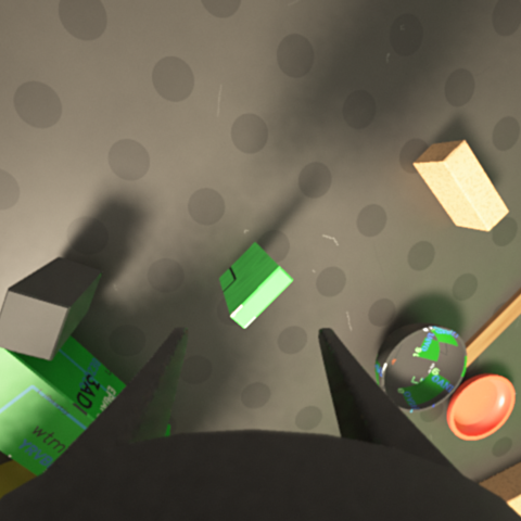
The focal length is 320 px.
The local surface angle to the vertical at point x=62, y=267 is 0°.
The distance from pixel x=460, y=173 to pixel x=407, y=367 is 5.6 in.
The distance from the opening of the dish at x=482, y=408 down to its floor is 0.3 in.
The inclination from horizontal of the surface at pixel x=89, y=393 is 90°.
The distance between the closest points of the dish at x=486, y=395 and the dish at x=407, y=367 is 1.0 in.
